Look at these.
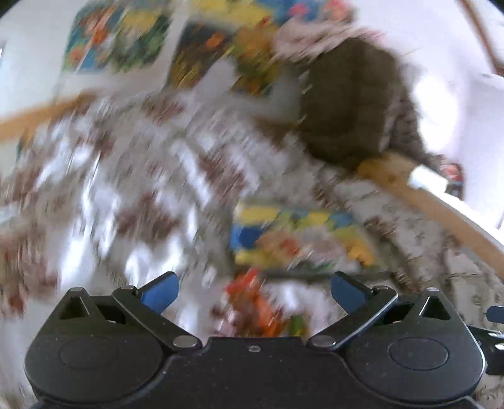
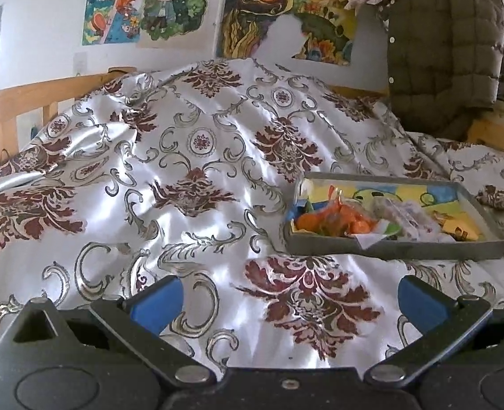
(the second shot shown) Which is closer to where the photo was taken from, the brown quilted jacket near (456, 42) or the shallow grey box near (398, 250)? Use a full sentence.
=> From the camera's viewpoint, the closer of the brown quilted jacket near (456, 42) and the shallow grey box near (398, 250) is the shallow grey box.
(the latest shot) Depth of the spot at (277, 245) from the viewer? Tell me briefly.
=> The depth of the spot at (277, 245) is 48.5 cm.
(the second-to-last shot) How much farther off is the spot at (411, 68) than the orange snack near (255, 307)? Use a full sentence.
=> The spot at (411, 68) is farther from the camera than the orange snack near (255, 307) by 84.6 cm.
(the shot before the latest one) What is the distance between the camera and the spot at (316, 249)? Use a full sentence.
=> Seen from the camera, the spot at (316, 249) lies at a depth of 49.8 cm.
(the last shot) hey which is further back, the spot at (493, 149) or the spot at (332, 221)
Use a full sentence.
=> Comparing the spot at (332, 221) and the spot at (493, 149), the more distant object is the spot at (493, 149).
